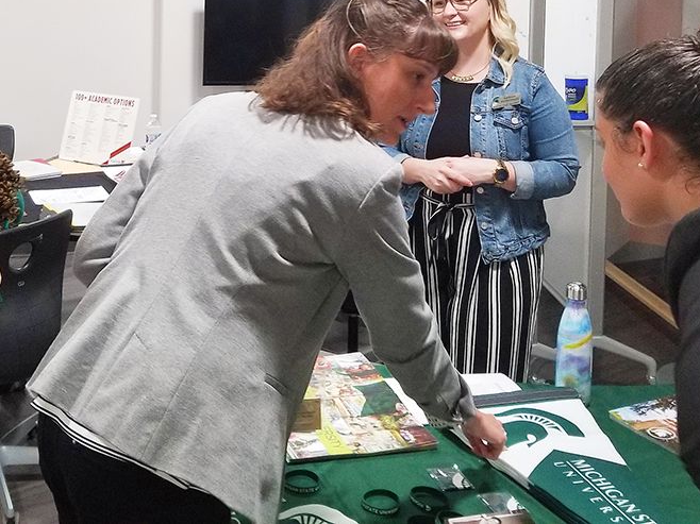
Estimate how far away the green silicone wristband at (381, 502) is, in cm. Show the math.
Edges: (361, 502), (400, 502)
Physical span ≈ 5.7 cm
Apparent span = 400 - 361 = 39 px
Focal length ≈ 950 px
Distance = focal length · physical span / apparent span = 950 · 5.7 / 39 = 138.8 cm
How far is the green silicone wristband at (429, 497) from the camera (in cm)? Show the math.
Edges: (408, 497), (449, 502)
Physical span ≈ 6.0 cm
Apparent span = √((449 - 408)² + (502 - 497)²) = 41 px
Distance = focal length · physical span / apparent span = 950 · 6.0 / 41 = 139.0 cm
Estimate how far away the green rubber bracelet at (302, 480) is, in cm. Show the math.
Edges: (284, 482), (320, 482)
Physical span ≈ 5.5 cm
Apparent span = 320 - 284 = 36 px
Distance = focal length · physical span / apparent span = 950 · 5.5 / 36 = 145.1 cm
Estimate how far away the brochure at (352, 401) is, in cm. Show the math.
Edges: (288, 438), (437, 439)
Physical span ≈ 25.6 cm
Apparent span = √((437 - 288)² + (439 - 438)²) = 149 px
Distance = focal length · physical span / apparent span = 950 · 25.6 / 149 = 163.2 cm
